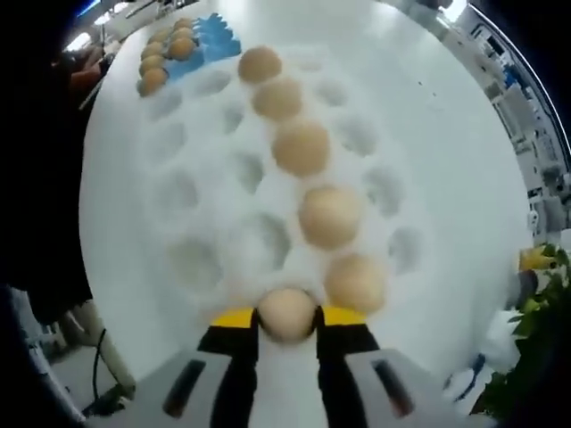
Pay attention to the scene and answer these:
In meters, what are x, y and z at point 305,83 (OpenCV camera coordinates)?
(0.016, -0.126, 0.139)

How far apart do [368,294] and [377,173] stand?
9.7cm

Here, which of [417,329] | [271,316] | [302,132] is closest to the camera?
[271,316]

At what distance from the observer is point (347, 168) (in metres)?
0.132

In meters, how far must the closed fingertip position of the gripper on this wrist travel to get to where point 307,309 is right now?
0.029

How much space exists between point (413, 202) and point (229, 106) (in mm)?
195

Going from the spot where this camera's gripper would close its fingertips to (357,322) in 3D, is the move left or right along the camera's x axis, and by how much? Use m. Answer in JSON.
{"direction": "right", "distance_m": 0.025}

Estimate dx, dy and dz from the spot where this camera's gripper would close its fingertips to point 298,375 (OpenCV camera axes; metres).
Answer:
(-0.001, 0.093, 0.005)

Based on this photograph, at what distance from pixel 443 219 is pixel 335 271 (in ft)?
0.521

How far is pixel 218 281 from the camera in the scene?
0.124m

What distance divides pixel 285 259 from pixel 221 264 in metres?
0.045

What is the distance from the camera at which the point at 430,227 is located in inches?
6.27

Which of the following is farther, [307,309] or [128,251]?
[128,251]

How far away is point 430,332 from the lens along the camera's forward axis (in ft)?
0.475

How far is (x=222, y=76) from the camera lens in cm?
13.5

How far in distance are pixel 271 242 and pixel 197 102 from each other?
142 millimetres

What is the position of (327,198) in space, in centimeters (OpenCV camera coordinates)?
(2.5, -1.4, 11.7)

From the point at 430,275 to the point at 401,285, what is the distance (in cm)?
4.6

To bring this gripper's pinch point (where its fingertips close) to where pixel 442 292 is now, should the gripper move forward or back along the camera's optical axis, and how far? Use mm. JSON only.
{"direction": "forward", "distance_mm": 24}

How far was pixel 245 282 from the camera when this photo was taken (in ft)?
0.404

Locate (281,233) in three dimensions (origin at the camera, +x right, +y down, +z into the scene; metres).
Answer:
(-0.004, 0.009, 0.123)

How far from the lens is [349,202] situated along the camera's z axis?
11.7 cm

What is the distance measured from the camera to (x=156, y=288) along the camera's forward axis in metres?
0.132

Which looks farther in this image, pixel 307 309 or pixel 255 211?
pixel 255 211

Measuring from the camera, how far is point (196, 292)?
0.127m

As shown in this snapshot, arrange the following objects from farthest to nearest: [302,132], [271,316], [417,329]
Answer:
[417,329] → [302,132] → [271,316]
